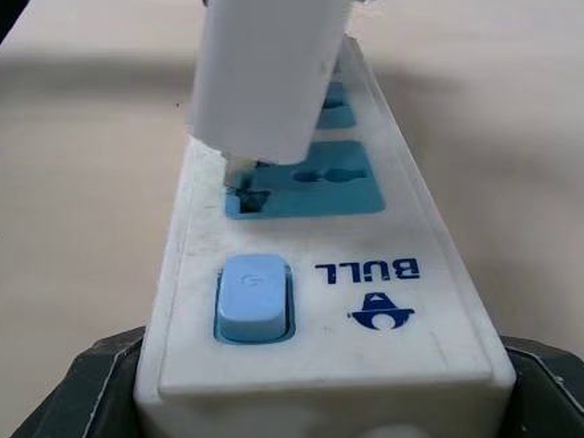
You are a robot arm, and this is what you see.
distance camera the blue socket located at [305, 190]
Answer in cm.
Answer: About 10.7 cm.
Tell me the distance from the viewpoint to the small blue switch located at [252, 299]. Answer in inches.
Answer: 3.1 in.
